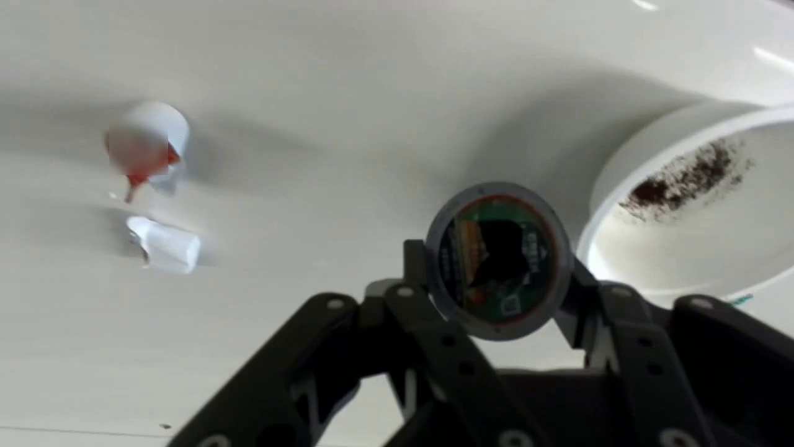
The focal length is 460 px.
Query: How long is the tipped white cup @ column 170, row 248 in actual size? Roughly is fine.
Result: 4 cm
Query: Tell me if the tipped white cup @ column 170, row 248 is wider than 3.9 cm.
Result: No
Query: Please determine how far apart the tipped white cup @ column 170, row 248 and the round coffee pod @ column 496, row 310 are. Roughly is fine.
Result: 22 cm
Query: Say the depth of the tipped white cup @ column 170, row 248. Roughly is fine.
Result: 29 cm
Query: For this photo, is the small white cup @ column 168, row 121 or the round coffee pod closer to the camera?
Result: The round coffee pod
